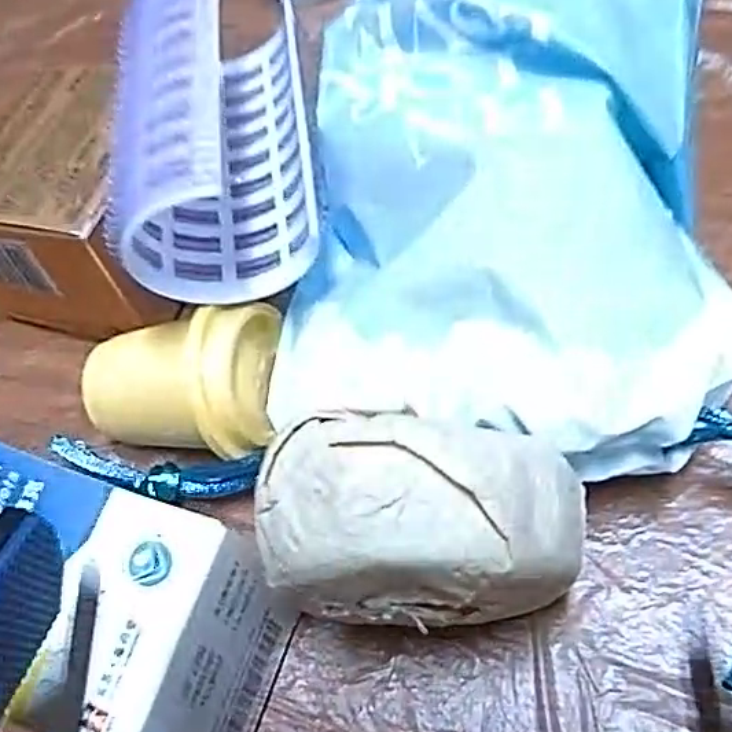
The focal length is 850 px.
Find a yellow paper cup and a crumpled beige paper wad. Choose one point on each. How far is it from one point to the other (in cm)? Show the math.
Yellow paper cup: pixel (179, 383), depth ≈ 16.5 cm
Crumpled beige paper wad: pixel (426, 521), depth ≈ 11.6 cm
Offset in the image plane ≈ 5.1 cm
Depth offset = 16.5 − 11.6 = 4.9 cm
Total distance = √(offset in the image plane² + depth offset²) = √(5.1² + 4.9²) = 7.1 cm
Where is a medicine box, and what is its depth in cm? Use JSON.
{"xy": [151, 658], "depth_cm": 11.5}
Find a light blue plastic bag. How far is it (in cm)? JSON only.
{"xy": [508, 177], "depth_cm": 14.4}
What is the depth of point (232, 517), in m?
0.177
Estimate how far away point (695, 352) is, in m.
0.140
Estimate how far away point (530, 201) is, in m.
0.143
